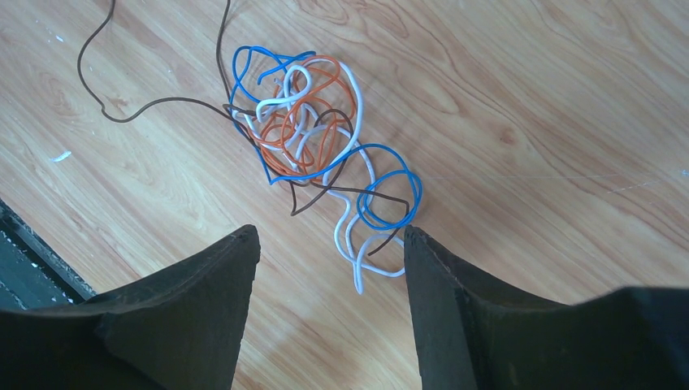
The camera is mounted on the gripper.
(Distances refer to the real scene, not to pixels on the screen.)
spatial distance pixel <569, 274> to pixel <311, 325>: 18.4 centimeters.
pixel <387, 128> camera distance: 21.5 centimeters.
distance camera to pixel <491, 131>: 19.6 centimeters.
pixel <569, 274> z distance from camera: 20.2 centimeters.
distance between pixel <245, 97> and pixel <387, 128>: 10.3 centimeters.
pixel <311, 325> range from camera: 27.8 centimeters.
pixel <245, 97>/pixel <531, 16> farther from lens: Pixel <245, 97>.
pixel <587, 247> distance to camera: 19.5 centimeters.
